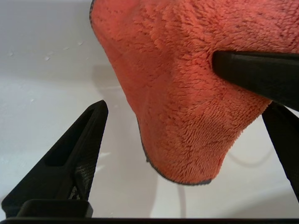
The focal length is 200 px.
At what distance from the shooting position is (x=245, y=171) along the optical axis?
31.4cm

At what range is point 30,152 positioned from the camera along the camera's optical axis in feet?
0.79

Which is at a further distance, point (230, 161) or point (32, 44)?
point (230, 161)

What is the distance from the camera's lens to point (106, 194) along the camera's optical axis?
259mm

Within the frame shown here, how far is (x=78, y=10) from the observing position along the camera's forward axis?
230 mm

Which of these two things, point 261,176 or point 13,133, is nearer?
point 13,133

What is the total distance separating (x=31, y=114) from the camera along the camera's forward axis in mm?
250

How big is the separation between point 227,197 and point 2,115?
12.47 inches

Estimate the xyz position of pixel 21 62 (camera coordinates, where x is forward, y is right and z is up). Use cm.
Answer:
(23.5, -14.1, 5.4)

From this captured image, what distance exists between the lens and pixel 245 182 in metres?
0.31

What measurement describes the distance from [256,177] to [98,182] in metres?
0.25

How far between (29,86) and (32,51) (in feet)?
0.14

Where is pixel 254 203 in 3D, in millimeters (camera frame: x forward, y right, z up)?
(297, 164, -143)

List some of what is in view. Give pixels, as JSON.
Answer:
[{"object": "towel", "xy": [185, 93]}]

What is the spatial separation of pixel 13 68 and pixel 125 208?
21.2 centimetres

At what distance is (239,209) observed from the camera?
0.29 meters

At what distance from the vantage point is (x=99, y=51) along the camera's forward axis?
0.867ft
